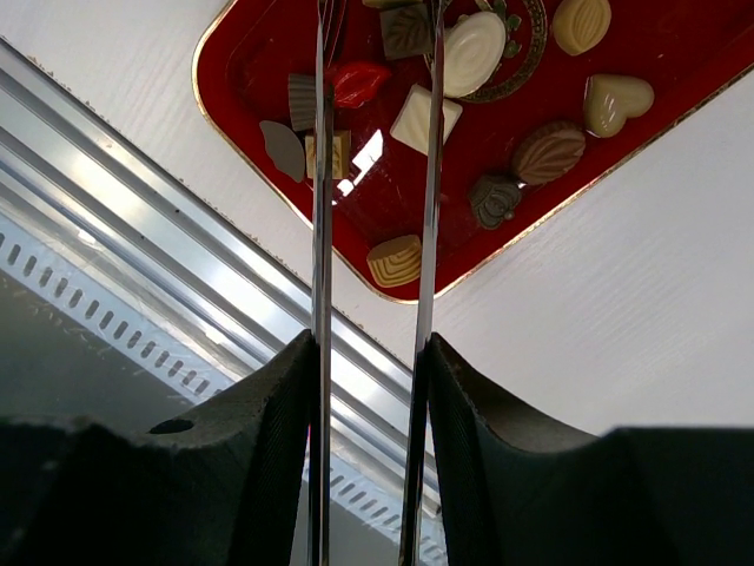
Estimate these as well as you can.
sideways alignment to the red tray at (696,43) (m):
0.141 to the right
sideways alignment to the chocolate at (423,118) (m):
0.023 to the right
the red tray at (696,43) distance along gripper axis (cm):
12.6
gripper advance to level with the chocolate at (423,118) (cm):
11.0
